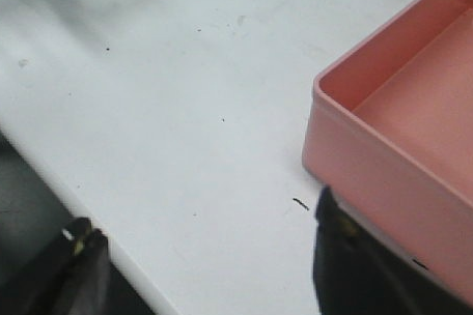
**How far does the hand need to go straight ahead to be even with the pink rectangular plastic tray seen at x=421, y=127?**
Around 32.6 centimetres to go.

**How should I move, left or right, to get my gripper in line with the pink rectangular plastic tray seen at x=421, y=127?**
It's right for the pink rectangular plastic tray seen at x=421, y=127.

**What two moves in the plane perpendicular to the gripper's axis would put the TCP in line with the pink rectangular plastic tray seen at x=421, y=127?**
The alignment correction needed for the pink rectangular plastic tray seen at x=421, y=127 in the gripper frame is 19.3 centimetres to the right and 10.3 centimetres down.

